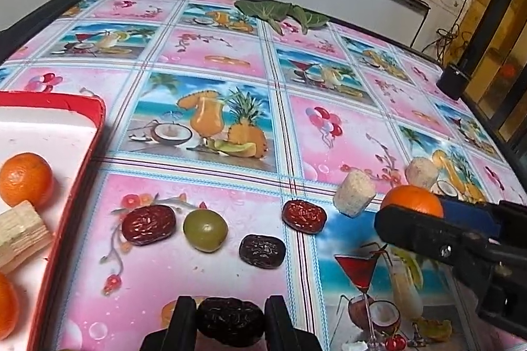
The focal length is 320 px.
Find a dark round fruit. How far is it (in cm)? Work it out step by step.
Position in the image: (235, 322)
Edges: (226, 344), (235, 298)
Apparent size = sqrt((235 - 226)**2 + (344 - 298)**2) = 47 px
True size ~ 1.8 cm
Depth = focal length * true size / apparent size = 320 * 1.8 / 47 = 12.3 cm
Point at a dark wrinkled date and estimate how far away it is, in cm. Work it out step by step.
Position in the image: (147, 225)
Edges: (121, 230), (175, 219)
Apparent size = sqrt((175 - 121)**2 + (230 - 219)**2) = 55 px
True size ~ 3.2 cm
Depth = focal length * true size / apparent size = 320 * 3.2 / 55 = 18.6 cm
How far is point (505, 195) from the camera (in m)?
0.331
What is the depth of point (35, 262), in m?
0.160
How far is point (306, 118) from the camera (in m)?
0.305
